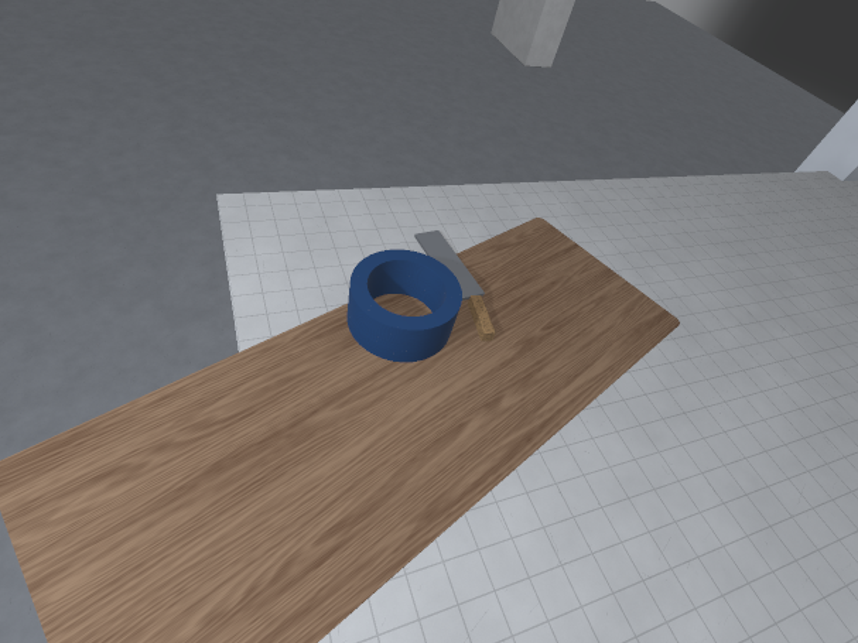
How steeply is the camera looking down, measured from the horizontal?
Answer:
~47°
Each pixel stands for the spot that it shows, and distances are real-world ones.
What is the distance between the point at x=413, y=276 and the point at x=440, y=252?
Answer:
~87 mm
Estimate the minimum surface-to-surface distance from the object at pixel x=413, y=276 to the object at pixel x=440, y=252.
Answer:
~21 mm
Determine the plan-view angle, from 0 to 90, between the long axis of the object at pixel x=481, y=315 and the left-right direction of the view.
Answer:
~77°
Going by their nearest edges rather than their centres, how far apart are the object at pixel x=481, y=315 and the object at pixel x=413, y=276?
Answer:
~26 mm
